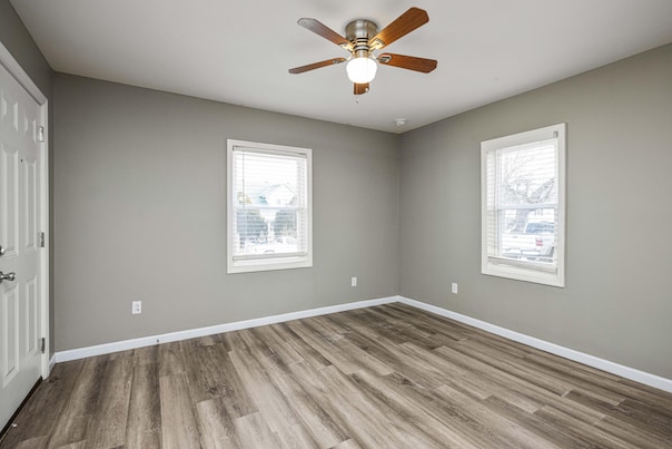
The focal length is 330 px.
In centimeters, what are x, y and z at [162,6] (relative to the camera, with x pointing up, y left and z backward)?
(138, 110, -211)

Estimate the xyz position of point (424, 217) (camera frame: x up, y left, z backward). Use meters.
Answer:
(0.09, -1.27, -4.69)

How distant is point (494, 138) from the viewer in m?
3.74

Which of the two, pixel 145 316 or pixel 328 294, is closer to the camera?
pixel 145 316

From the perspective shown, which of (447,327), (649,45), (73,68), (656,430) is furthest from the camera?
(447,327)

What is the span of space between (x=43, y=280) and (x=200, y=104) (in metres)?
2.21

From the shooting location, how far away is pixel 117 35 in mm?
2435

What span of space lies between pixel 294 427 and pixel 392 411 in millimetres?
663

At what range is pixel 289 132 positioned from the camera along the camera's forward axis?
4220 millimetres

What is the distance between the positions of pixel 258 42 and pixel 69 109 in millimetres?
1979

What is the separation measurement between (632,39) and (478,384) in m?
2.85

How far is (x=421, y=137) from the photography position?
476cm

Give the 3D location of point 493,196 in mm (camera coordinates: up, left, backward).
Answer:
(324, -1838, -3805)

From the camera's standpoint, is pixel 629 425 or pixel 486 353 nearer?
pixel 629 425

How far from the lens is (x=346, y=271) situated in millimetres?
4693

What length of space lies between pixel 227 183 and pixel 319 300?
1.94m

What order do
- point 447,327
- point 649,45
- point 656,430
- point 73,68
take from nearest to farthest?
point 656,430
point 649,45
point 73,68
point 447,327

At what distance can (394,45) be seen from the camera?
8.43 feet

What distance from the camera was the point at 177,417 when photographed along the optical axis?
85.3 inches

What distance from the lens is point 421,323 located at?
4.07 m

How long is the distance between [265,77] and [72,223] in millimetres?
2244

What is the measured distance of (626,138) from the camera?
8.87 ft

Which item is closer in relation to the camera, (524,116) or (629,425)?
(629,425)
